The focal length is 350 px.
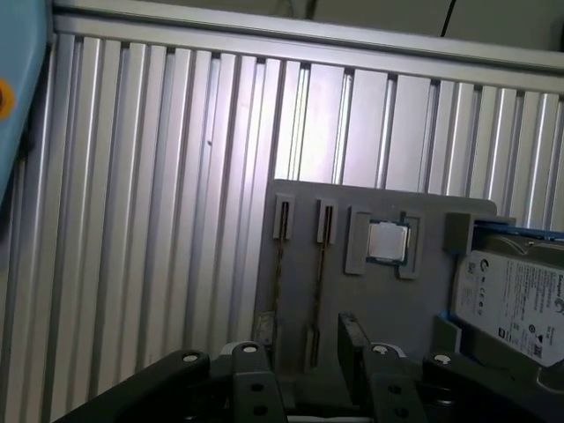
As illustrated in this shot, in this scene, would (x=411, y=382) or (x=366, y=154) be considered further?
(x=366, y=154)

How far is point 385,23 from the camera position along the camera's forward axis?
12.30 inches

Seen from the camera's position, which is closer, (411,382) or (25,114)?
(411,382)

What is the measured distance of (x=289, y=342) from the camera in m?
0.30

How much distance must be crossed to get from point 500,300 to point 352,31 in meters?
0.25

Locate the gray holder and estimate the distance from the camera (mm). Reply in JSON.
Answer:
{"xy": [304, 198], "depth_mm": 302}

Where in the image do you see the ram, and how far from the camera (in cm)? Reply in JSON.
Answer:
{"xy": [317, 285], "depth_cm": 30.3}

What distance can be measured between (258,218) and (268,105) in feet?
0.33

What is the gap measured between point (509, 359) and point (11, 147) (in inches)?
15.71

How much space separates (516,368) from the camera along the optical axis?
8.78 inches

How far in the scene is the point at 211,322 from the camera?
0.31m

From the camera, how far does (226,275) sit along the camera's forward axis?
311 mm

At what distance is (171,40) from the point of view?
300mm

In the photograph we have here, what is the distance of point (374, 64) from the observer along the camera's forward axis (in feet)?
1.00

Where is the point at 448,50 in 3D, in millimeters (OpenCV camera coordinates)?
(147, -146, 306)

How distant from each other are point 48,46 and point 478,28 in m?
0.38

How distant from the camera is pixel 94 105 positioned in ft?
0.99

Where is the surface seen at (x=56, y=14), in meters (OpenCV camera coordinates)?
(-0.196, -0.175, 0.300)

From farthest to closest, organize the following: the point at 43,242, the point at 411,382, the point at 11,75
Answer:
the point at 43,242
the point at 11,75
the point at 411,382
